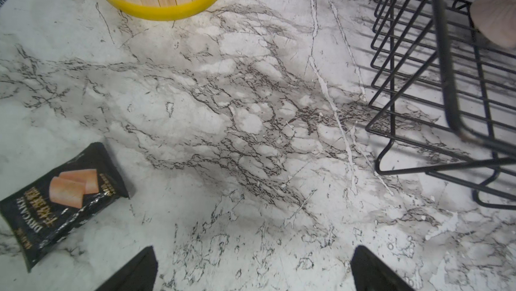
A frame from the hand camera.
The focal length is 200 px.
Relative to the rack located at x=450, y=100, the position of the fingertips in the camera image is lower.
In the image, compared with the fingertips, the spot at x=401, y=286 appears lower.
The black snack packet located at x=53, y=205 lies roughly 149 mm from the fingertips.
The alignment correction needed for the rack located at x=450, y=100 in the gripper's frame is 90 mm to the right and 64 mm up.
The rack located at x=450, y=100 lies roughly 113 mm from the fingertips.
